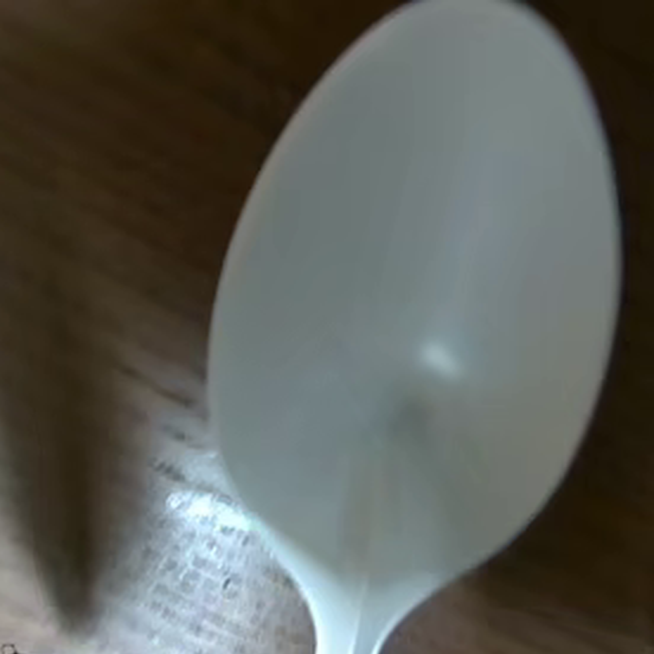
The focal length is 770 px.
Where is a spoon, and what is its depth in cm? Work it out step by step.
Location: (413, 328)
Endpoints: (214, 426), (584, 426)
Size in pixels = 584 − 214 = 370 px
Actual size ≈ 3.9 cm
Depth = focal length × actual size / size in pixels = 770 × 3.9 / 370 = 8.1 cm
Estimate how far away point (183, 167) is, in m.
0.078
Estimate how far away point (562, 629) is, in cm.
10.4
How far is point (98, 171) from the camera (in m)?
0.078
